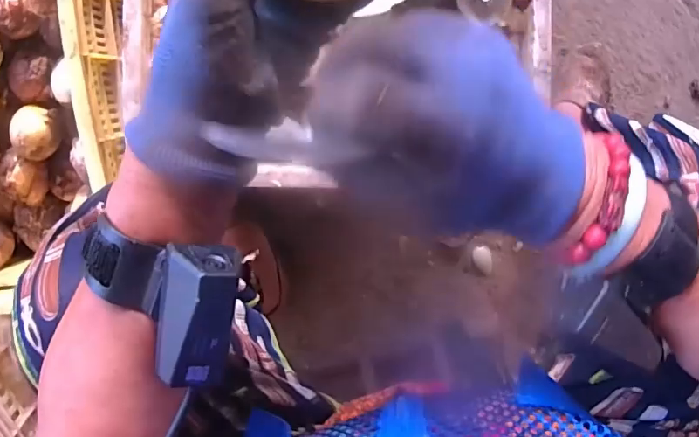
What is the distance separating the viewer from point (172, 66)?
21.5 centimetres

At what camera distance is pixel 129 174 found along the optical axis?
9.31 inches

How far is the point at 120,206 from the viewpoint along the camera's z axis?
0.783ft

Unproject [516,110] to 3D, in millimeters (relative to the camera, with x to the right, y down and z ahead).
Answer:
(68, -43, 208)

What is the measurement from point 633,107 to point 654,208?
0.592 meters

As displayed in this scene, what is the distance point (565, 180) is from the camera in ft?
0.740

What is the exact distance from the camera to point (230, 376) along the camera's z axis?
35.8cm

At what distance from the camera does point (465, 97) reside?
19.7 cm

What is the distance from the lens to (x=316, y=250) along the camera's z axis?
28.22 inches

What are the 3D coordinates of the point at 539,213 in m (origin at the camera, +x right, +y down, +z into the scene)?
(0.085, -0.001, 0.230)

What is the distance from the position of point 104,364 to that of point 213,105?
0.141 meters

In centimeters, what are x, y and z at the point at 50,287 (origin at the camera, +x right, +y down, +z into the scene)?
(-18.0, 4.7, 28.9)

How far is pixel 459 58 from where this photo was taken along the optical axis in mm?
203

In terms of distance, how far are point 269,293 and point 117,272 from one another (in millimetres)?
394

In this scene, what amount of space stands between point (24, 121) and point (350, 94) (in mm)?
479

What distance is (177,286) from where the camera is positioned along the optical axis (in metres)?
0.217
